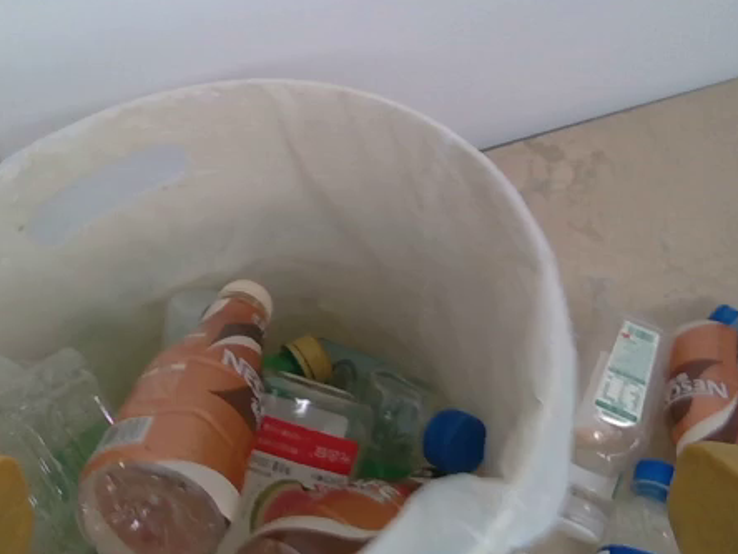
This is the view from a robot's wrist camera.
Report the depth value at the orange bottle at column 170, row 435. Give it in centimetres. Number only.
24
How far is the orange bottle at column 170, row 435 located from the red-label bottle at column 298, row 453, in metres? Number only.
0.10
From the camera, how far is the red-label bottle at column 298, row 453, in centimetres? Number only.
32
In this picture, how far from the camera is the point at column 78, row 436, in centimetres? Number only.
28
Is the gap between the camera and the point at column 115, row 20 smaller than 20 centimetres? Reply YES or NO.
NO.
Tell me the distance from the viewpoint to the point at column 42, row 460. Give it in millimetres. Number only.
271
